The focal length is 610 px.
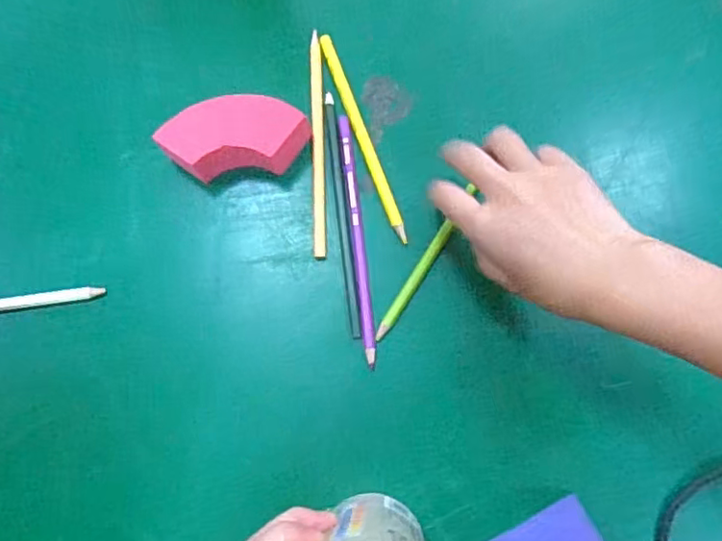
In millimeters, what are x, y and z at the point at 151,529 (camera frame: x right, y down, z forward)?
(-129, 160, 379)

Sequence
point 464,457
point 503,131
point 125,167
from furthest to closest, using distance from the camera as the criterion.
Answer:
point 125,167, point 464,457, point 503,131

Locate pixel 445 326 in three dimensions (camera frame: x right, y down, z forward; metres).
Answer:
(0.055, 0.036, 0.396)

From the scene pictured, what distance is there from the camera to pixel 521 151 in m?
0.336

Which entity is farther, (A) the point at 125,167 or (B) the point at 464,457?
(A) the point at 125,167

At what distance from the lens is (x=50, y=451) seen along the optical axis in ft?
1.288

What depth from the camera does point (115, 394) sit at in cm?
39.8

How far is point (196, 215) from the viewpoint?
0.419 meters

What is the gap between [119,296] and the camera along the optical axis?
1.349ft

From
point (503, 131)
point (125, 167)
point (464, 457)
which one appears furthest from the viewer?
point (125, 167)

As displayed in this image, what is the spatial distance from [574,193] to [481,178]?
0.052m

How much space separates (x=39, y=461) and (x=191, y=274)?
0.495 feet

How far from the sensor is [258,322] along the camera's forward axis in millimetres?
404

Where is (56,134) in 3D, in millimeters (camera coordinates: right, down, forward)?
(-219, -98, 442)

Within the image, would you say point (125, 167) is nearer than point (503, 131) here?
No

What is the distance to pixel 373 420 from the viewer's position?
38.5cm

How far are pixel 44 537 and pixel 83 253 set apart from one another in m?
0.181

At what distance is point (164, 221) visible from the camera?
1.383 feet

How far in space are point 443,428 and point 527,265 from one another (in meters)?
0.135

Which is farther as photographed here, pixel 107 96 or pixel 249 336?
pixel 107 96

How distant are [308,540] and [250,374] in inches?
5.93

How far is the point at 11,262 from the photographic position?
0.419m

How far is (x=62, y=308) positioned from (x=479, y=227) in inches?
10.97
